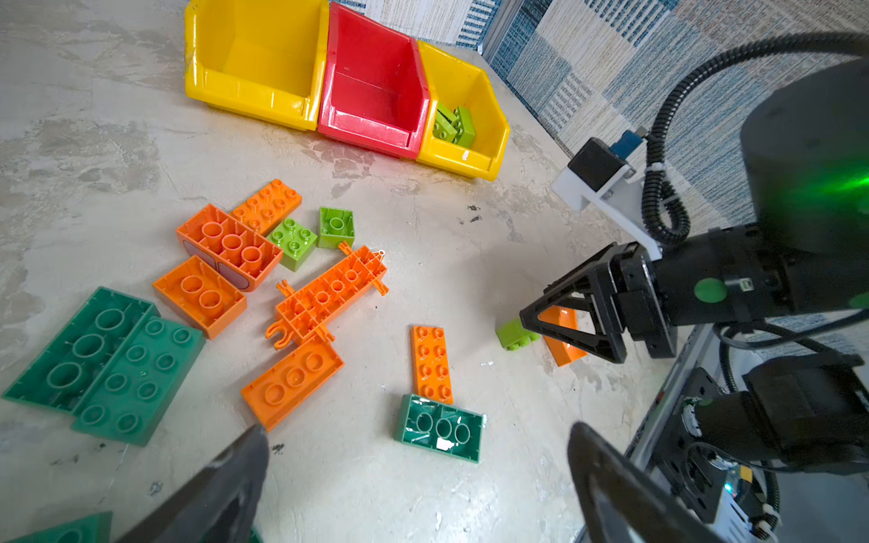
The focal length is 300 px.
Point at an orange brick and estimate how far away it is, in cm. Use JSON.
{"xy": [300, 374], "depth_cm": 22.2}
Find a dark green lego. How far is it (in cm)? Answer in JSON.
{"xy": [441, 428], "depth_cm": 23.6}
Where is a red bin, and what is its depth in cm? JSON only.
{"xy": [375, 87], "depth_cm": 47.1}
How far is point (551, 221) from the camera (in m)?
0.49
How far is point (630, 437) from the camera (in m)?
0.33
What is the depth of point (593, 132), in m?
0.66
